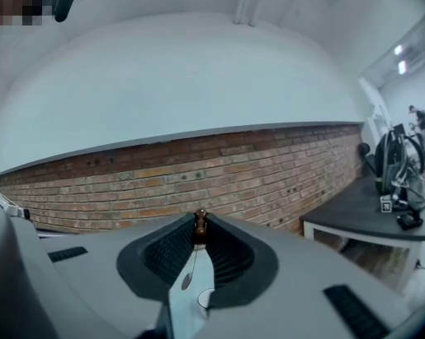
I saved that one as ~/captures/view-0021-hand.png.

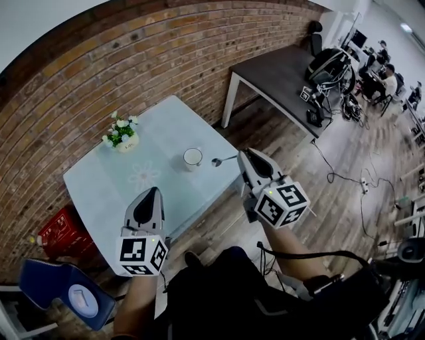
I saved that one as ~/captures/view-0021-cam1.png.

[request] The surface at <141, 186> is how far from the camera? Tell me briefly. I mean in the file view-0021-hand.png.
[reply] 655 millimetres, roughly.
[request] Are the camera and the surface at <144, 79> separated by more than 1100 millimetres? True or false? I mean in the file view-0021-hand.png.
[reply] false
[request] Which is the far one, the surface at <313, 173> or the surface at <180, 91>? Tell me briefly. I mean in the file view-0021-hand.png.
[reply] The surface at <313, 173> is further away.
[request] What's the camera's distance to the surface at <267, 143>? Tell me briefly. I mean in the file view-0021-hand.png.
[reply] It's about 829 millimetres away.
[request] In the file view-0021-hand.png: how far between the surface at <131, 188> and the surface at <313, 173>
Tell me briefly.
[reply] approx 1314 millimetres
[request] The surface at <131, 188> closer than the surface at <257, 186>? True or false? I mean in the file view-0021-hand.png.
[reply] true
